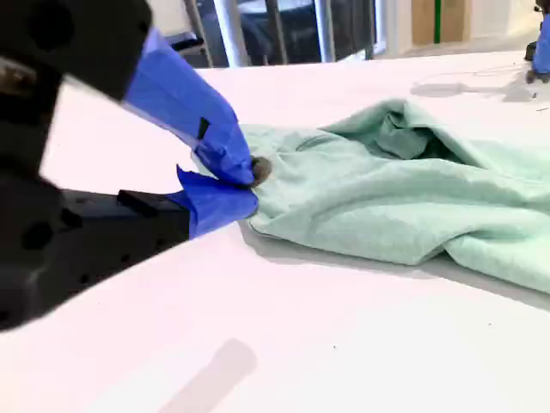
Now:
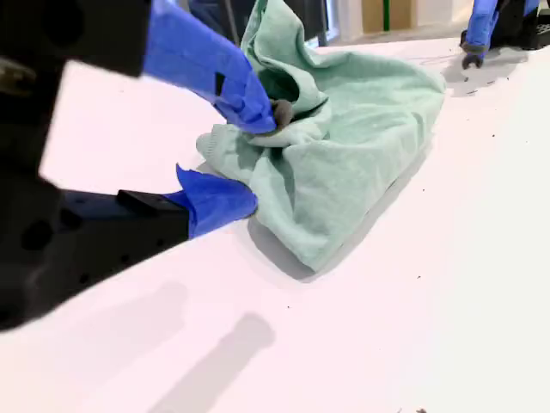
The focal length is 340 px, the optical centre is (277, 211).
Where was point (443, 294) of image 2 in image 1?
[516, 356]
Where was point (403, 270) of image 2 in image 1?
[467, 320]
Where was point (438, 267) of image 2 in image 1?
[509, 322]
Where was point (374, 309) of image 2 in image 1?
[433, 361]
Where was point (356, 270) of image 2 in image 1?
[413, 313]
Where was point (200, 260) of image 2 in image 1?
[247, 279]
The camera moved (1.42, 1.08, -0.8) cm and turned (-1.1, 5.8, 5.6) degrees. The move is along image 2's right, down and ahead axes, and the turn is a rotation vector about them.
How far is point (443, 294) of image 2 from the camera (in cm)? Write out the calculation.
In image 1: (516, 356)
Lens distortion: small
With the camera's turn undone = (516, 356) rotated by (1.1, -5.8, -5.6) degrees = (478, 319)
Disparity in x = 478 - 443 = 35 px
Pixels from centre = 478 - 277 = 201 px
Depth = (focal length * move right - pixels from centre * move ahead) / disparity = (340 * 1.42 - 201 * (-0.8)) / 35 = (482.8 - (-160.8)) / 35 = 643.6 / 35 = 18.4 cm
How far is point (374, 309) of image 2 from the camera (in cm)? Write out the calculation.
In image 1: (433, 361)
Lens distortion: small
With the camera's turn undone = (433, 361) rotated by (1.1, -5.8, -5.6) degrees = (405, 334)
Disparity in x = 405 - 374 = 31 px
Pixels from centre = 405 - 277 = 128 px
Depth = (focal length * move right - pixels from centre * move ahead) / disparity = (340 * 1.42 - 128 * (-0.8)) / 31 = (482.8 - (-102.4)) / 31 = 585.2 / 31 = 18.9 cm
